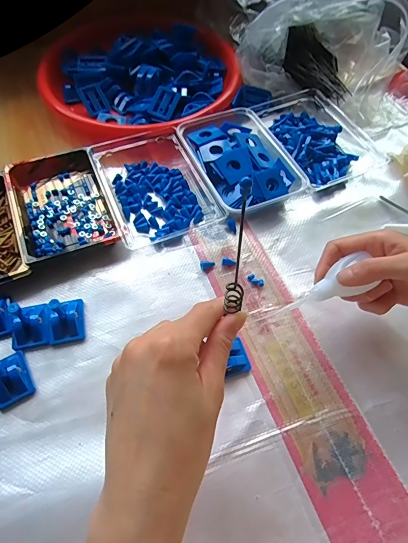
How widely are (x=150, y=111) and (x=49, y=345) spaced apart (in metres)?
0.345

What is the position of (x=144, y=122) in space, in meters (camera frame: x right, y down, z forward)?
(-0.086, -0.216, 0.507)

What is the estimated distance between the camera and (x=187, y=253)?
40.4cm

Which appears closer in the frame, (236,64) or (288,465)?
(288,465)

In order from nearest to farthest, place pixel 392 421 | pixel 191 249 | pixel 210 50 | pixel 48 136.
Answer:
pixel 392 421, pixel 191 249, pixel 48 136, pixel 210 50

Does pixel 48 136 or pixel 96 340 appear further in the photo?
pixel 48 136

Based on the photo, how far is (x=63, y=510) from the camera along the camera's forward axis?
269mm

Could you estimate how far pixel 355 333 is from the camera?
1.172 feet

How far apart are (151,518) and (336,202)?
1.333 feet

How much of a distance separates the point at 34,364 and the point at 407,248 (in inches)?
13.90

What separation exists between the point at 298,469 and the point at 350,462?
44 mm

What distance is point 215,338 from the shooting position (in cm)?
23.2

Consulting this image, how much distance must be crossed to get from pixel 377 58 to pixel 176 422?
601 millimetres

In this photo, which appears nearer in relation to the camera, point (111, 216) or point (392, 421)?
point (392, 421)

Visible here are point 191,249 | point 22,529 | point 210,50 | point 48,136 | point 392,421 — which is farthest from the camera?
point 210,50

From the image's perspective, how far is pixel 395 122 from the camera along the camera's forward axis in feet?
1.764

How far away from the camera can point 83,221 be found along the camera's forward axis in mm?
422

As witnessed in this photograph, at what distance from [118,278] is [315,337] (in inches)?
8.50

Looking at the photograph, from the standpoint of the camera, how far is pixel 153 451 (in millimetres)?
181

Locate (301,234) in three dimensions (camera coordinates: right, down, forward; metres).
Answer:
(0.117, -0.044, 0.420)

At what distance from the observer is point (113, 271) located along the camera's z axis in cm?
38.9

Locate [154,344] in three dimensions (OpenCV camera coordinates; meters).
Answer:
(-0.028, 0.042, 0.200)

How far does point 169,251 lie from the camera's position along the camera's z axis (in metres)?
0.408
